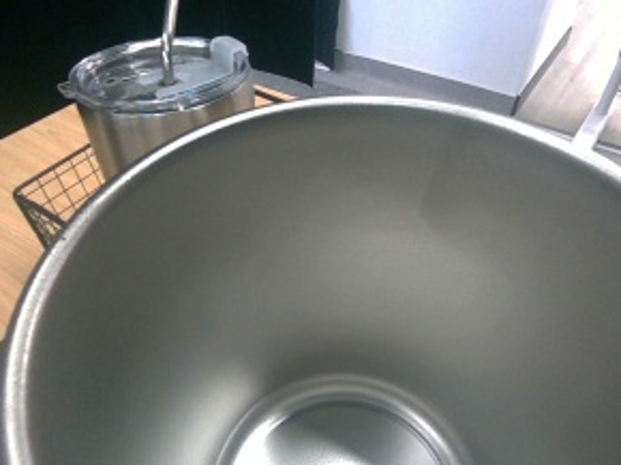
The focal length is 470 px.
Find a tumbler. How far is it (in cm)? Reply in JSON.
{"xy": [157, 101], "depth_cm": 20.2}
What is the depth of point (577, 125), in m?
1.757
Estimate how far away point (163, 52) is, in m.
0.223
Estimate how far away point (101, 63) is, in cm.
22.3
